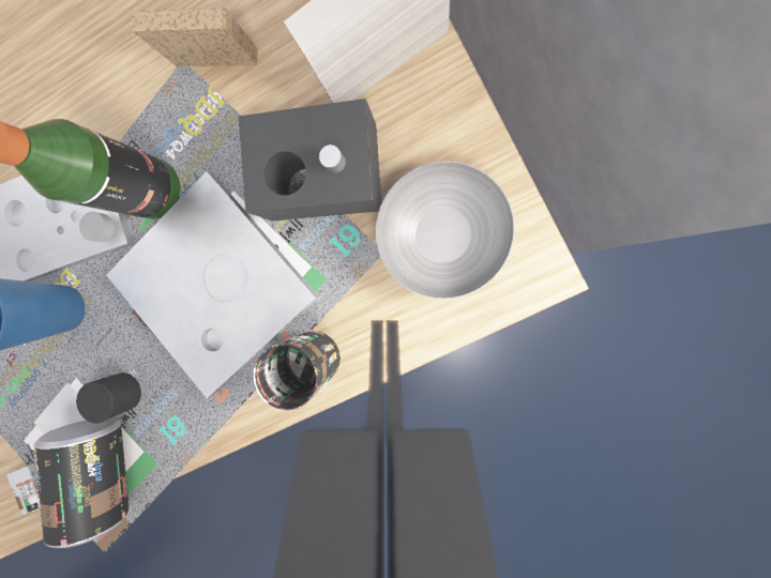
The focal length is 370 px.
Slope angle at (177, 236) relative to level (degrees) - 0°
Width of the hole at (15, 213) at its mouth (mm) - 32mm
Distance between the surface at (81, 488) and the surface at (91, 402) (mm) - 85mm
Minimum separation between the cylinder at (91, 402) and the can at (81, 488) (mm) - 6mm
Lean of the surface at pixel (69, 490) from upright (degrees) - 61°
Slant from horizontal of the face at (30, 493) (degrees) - 1°
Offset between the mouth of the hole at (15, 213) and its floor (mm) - 8mm
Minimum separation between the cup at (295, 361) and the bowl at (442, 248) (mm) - 98mm
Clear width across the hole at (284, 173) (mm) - 41mm
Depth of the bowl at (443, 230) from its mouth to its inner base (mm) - 36mm
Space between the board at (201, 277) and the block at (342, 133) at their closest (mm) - 15mm
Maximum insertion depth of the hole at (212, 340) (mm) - 11mm
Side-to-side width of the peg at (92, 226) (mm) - 33mm
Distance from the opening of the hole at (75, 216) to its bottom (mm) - 3mm
